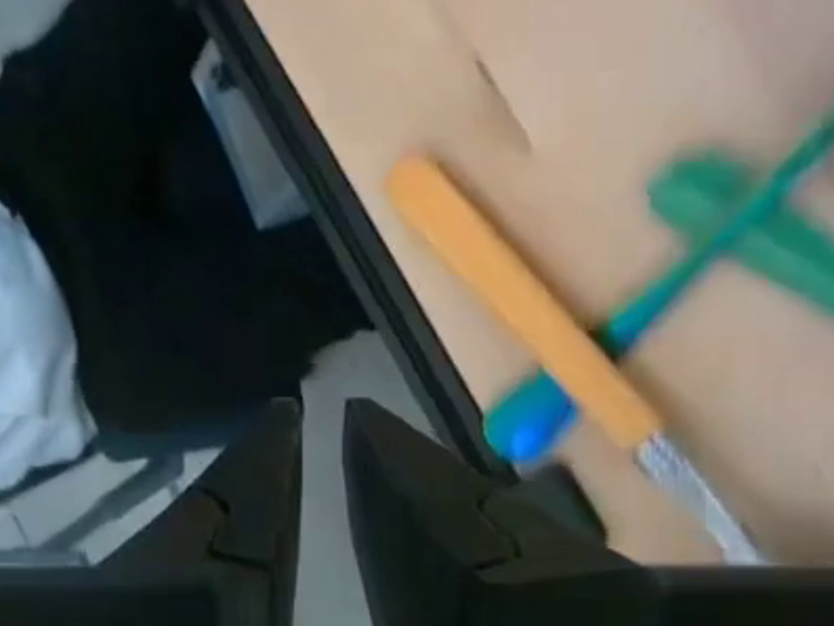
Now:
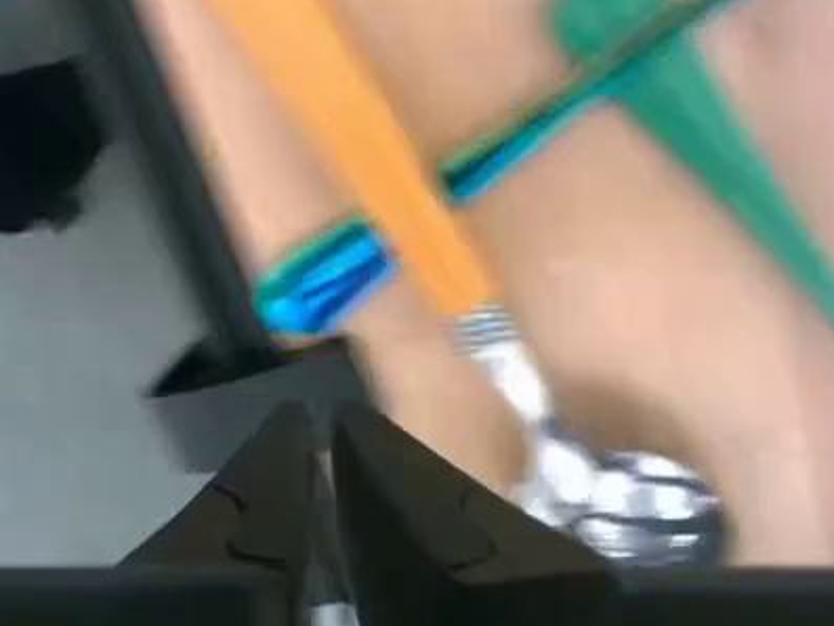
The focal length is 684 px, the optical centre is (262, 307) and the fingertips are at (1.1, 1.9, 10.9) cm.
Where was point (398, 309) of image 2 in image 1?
[595, 442]
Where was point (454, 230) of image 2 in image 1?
[615, 376]
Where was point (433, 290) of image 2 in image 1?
[607, 426]
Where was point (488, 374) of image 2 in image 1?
[681, 500]
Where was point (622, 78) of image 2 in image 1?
[736, 244]
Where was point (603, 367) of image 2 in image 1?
[799, 496]
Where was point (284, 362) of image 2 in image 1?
[513, 484]
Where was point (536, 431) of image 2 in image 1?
[734, 552]
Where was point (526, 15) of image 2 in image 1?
[646, 208]
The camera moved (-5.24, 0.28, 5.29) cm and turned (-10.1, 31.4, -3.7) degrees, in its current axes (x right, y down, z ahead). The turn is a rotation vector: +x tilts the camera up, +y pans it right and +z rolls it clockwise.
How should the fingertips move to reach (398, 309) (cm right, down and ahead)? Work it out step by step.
In image 1: (595, 442)
Lens distortion: small
Corrected for the turn = (595, 442) rotated by (10.1, -31.4, 3.7) degrees = (190, 317)
Shift in x = 190 − 398 = -208 px
Pixels from centre = 190 − 262 = -72 px
Depth = (focal length × move right − pixels from centre × move ahead) ÷ shift = (684 × (-5.24) − (-72) × 5.29) ÷ (-208) = (-3584.16 − (-380.88)) ÷ (-208) = -3203.28 ÷ (-208) = 15.4 cm
Right of the camera = (x − centre x) × depth ÷ focal length = (398 − 262) × 15.4 ÷ 684 = 3.1 cm
Down from the camera = (y − centre y) × depth ÷ focal length = (309 − 307) × 15.4 ÷ 684 = 0.0 cm
Offset = (right, down, depth) − fingertips = (3.1, 0.0, 15.4) − (1.1, 1.9, 10.9) = (2.0, -1.9, 4.5) cm
Between the fingers? no
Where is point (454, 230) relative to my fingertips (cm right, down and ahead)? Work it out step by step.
In image 1: (615, 376)
Lens distortion: small
Corrected for the turn = (615, 376) rotated by (10.1, -31.4, 3.7) degrees = (211, 260)
Shift in x = 211 − 454 = -243 px
Pixels from centre = 211 − 262 = -51 px
Depth = (focal length × move right − pixels from centre × move ahead) ÷ shift = (684 × (-5.24) − (-51) × 5.29) ÷ (-243) = (-3584.16 − (-269.79)) ÷ (-243) = -3314.37 ÷ (-243) = 13.6 cm
Right of the camera = (x − centre x) × depth ÷ focal length = (454 − 262) × 13.6 ÷ 684 = 3.8 cm
Down from the camera = (y − centre y) × depth ÷ focal length = (230 − 307) × 13.6 ÷ 684 = -1.5 cm
Offset = (right, down, depth) − fingertips = (3.8, -1.5, 13.6) − (1.1, 1.9, 10.9) = (2.7, -3.4, 2.7) cm
Between the fingers? no
